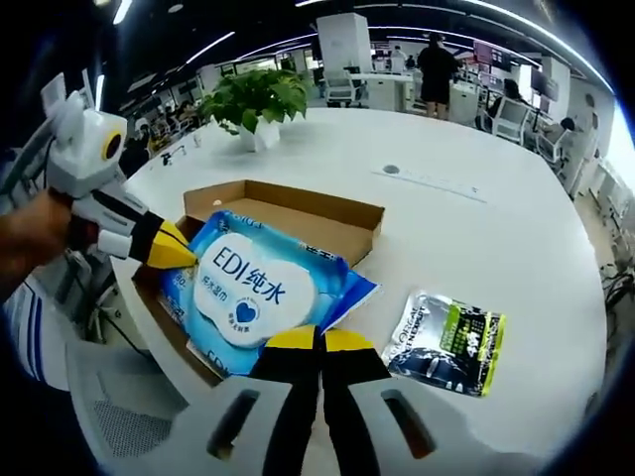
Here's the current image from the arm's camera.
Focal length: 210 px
- camera depth of the potted plant: 51 cm
- large white table (x, y): [476, 229]
- pixel [166, 350]–pixel [245, 62] distance: 711 cm
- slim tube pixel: Not in the image
- estimated 3D distance, pixel [284, 158] to pixel [445, 131]: 63 cm
